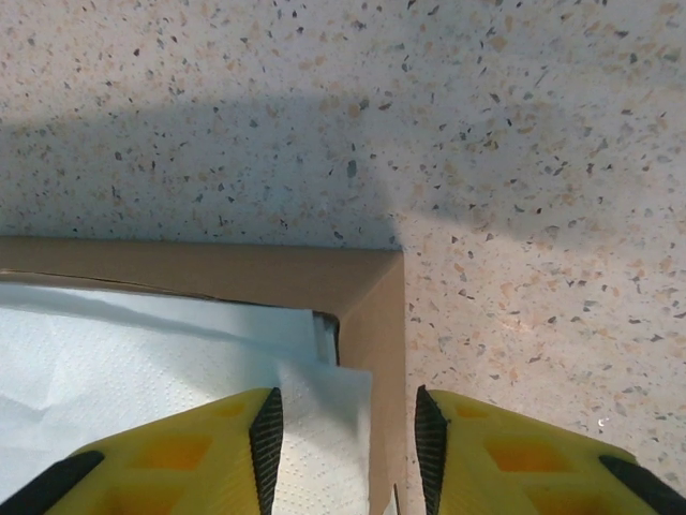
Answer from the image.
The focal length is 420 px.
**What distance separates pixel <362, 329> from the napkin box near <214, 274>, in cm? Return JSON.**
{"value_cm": 4.5}

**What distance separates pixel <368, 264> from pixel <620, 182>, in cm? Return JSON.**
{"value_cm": 7.0}

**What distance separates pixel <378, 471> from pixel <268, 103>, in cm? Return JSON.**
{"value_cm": 11.5}

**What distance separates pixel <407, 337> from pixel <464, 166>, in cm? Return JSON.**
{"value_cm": 5.8}

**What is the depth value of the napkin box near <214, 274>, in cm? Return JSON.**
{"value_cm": 11.3}

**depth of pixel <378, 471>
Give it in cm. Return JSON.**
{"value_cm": 10.3}

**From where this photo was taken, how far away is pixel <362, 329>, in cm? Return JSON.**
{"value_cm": 9.5}

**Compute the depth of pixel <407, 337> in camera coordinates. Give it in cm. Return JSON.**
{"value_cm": 14.1}

